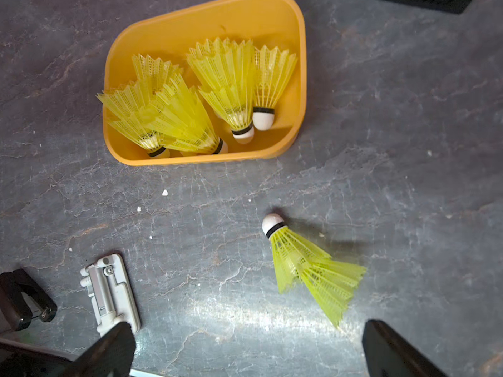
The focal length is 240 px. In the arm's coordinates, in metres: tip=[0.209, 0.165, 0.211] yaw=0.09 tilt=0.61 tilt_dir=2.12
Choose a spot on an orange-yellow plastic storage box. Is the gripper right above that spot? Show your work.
Orange-yellow plastic storage box: pixel (262, 15)
Going straight down, the gripper lands at: (296, 263)
Offset right in the picture ≈ -0.032 m
Offset up in the picture ≈ 0.256 m
Picture right, in the arm's axes = (cos(yaw), sin(yaw)) = (cos(0.09), sin(0.09)) = (0.996, 0.090)
Picture up, in the arm's axes = (-sin(yaw), cos(yaw)) = (-0.090, 0.996)
Move = offset right * picture right + offset up * picture up = -0.032 * (0.996, 0.090) + 0.256 * (-0.090, 0.996) = (-0.055, 0.252) m
Goal = tip + move = (0.209, 0.165) + (-0.055, 0.252) = (0.154, 0.417) m
Distance to move = sqrt((-0.055)^2 + 0.252^2) = 0.258 m
Lined up (within 0.02 m)? 0.258 >= 0.02, so no
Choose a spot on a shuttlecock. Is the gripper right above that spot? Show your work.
Shuttlecock: pixel (274, 62)
Going straight down, the gripper lands at: (296, 263)
Offset right in the picture ≈ -0.017 m
Offset up in the picture ≈ 0.198 m
Picture right, in the arm's axes = (cos(yaw), sin(yaw)) = (cos(0.09), sin(0.09)) = (0.996, 0.090)
Picture up, in the arm's axes = (-sin(yaw), cos(yaw)) = (-0.090, 0.996)
Move = offset right * picture right + offset up * picture up = -0.017 * (0.996, 0.090) + 0.198 * (-0.090, 0.996) = (-0.035, 0.196) m
Goal = tip + move = (0.209, 0.165) + (-0.035, 0.196) = (0.174, 0.361) m
Distance to move = sqrt((-0.035)^2 + 0.196^2) = 0.199 m
Lined up (within 0.02 m)? 0.199 >= 0.02, so no
